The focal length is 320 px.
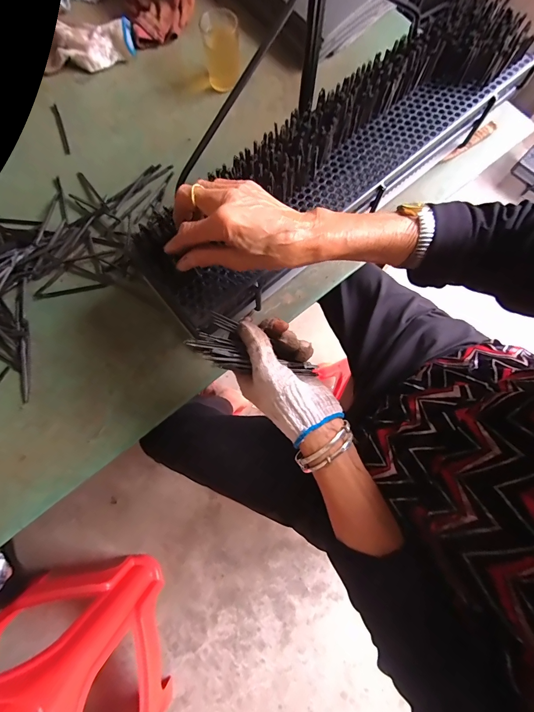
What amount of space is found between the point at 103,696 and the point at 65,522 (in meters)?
0.447

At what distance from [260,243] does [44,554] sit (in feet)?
3.576

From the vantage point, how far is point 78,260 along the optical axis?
1.574ft

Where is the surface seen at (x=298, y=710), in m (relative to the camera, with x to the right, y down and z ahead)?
(0.086, 0.975, 0.885)

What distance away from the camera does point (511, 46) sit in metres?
0.403

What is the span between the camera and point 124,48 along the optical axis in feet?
1.825

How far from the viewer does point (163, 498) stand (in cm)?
101.8

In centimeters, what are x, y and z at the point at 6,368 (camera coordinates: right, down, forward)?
(-36.6, 1.8, 45.2)

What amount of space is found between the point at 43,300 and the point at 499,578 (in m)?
0.588

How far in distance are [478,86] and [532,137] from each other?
117.7 cm

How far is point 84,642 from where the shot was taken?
0.665 meters

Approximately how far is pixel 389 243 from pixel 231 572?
1.001 meters

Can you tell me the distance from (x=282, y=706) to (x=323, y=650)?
0.174 m

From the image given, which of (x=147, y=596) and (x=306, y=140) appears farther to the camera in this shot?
(x=147, y=596)

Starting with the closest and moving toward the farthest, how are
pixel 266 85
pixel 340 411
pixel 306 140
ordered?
pixel 340 411 → pixel 306 140 → pixel 266 85

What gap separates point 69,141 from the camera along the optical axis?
53.0 cm

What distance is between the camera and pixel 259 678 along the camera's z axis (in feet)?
2.936

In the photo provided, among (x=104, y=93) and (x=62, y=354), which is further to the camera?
(x=104, y=93)

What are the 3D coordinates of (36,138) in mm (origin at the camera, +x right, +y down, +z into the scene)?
(-382, -361, 533)

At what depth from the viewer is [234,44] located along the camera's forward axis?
501mm

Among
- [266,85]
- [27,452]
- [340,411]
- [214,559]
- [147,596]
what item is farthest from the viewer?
[214,559]

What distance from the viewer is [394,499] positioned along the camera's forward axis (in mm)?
352

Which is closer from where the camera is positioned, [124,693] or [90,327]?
[90,327]
